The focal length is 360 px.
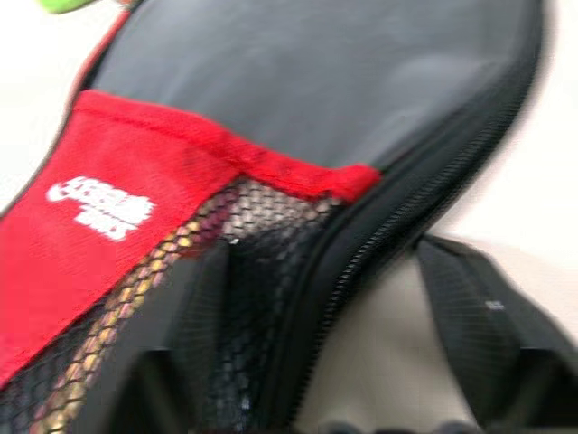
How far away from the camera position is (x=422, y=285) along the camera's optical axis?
0.315 feet

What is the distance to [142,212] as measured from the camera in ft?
0.357

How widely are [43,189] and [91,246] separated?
0.129ft

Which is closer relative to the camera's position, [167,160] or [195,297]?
[195,297]

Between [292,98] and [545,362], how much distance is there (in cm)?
9.8

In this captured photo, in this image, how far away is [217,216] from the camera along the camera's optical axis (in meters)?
0.104

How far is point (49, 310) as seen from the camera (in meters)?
0.102

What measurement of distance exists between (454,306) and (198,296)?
0.185 feet

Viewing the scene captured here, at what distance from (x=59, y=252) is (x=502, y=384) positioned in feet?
0.404

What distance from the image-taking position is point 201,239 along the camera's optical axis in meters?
0.103

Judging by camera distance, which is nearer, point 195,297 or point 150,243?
point 195,297

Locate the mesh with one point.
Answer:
(242, 357)

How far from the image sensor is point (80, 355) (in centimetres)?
9.4

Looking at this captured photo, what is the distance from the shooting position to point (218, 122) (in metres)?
0.118

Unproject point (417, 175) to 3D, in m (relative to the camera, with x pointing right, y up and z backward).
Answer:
(0.035, 0.011, -0.094)

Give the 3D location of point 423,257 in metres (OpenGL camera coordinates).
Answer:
(0.036, -0.010, -0.093)

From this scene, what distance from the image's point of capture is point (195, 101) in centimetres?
13.5
